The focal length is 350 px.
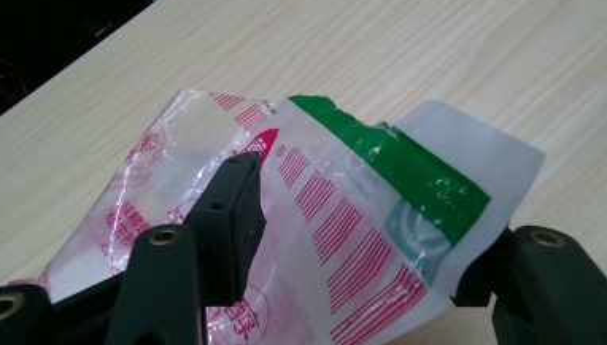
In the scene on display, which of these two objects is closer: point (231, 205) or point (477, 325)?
point (231, 205)

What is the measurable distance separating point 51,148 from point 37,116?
70 mm

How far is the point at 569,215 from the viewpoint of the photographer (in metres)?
0.128

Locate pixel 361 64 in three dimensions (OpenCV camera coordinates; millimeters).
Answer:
(36, -66, 213)

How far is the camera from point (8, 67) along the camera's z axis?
1.485 m

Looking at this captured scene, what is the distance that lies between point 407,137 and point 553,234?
4.0cm

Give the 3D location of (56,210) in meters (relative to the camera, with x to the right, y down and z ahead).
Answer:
(-0.176, 0.027, 0.248)

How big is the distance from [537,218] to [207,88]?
0.732ft

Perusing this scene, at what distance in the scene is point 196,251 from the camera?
6.8 centimetres

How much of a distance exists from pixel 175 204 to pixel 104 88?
0.844 ft

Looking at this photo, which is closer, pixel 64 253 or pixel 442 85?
pixel 64 253

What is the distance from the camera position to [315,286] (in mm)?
90

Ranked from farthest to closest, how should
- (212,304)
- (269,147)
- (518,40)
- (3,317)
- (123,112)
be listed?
(123,112)
(518,40)
(269,147)
(212,304)
(3,317)

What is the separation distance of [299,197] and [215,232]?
0.032m

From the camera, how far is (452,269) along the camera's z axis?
0.071m

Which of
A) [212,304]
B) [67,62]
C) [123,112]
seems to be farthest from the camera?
[67,62]

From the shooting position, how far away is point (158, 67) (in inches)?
11.99

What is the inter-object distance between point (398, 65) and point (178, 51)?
200mm

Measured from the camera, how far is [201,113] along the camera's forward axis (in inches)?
5.08

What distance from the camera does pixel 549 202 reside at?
13.3 cm

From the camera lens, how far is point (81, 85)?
13.48 inches

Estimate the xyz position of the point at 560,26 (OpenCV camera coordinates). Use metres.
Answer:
(0.132, -0.075, 0.175)

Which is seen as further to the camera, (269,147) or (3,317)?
(269,147)
